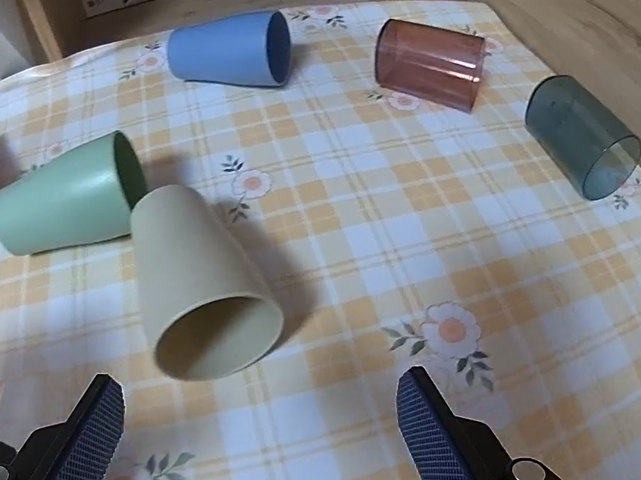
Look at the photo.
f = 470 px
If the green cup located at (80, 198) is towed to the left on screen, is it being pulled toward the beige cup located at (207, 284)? no
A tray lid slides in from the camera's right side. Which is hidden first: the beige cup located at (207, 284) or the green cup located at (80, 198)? the beige cup
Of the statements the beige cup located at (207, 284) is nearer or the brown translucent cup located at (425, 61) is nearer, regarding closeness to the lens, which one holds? the beige cup is nearer
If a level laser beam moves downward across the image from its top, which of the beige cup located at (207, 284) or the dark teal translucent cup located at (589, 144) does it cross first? the dark teal translucent cup
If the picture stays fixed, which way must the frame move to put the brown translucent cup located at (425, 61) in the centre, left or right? right
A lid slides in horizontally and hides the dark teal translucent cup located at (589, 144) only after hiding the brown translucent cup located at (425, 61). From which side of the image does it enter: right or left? left
